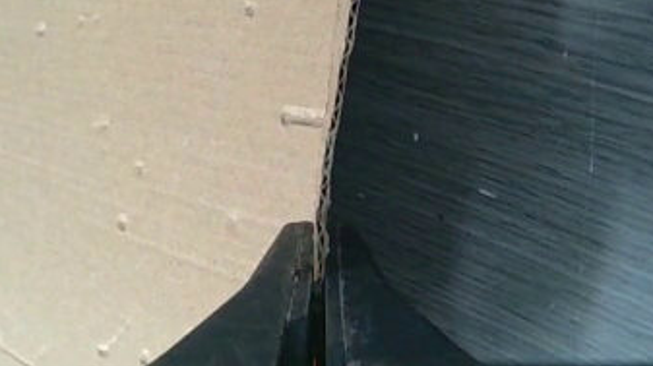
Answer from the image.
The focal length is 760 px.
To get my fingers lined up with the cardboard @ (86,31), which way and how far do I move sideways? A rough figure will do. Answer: Left: 7 centimetres.
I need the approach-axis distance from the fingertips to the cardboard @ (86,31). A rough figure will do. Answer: 8 centimetres.
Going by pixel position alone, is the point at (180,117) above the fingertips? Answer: Yes.
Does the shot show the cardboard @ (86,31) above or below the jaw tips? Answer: Above.
